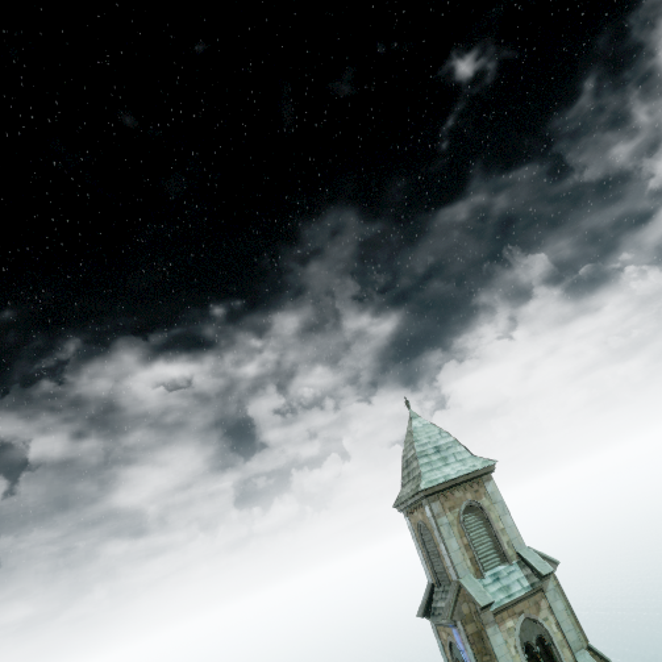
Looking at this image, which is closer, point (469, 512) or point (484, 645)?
point (484, 645)

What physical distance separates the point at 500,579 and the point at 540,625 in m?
2.66

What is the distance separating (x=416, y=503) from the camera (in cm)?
2701

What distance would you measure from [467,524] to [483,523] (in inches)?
42.4

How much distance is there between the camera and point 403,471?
99.4ft

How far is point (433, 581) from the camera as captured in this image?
88.5 ft

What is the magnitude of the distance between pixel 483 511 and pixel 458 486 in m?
2.00

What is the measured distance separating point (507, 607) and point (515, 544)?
3566mm

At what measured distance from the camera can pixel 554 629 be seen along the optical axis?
2227 centimetres

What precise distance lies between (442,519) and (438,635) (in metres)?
7.06

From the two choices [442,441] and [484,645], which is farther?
[442,441]

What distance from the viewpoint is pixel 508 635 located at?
2185cm

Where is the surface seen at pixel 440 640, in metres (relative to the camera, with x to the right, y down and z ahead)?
(6.62, 19.72, 25.46)

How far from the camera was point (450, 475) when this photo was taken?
26.4m

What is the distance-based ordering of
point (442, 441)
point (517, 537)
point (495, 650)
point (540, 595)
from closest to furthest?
point (495, 650)
point (540, 595)
point (517, 537)
point (442, 441)

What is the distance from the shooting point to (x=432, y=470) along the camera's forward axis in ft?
88.6

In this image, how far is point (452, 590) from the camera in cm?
2357

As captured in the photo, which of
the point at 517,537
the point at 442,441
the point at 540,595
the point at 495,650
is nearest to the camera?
the point at 495,650

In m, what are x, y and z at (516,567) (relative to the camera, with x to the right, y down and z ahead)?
(10.75, 14.79, 24.12)

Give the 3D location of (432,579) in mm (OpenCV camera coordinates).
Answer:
(6547, 17159, 27075)

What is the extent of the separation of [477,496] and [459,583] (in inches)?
193

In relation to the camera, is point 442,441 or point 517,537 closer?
point 517,537

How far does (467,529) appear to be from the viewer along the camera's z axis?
25136mm
